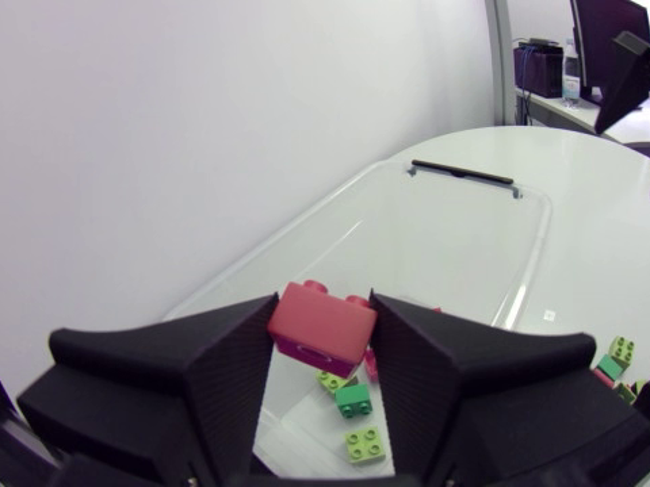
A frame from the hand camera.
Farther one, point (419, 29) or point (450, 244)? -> point (419, 29)
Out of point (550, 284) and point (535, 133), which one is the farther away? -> point (535, 133)
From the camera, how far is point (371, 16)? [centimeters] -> 56.8 cm
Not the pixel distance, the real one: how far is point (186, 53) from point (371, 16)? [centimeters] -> 45.7 cm
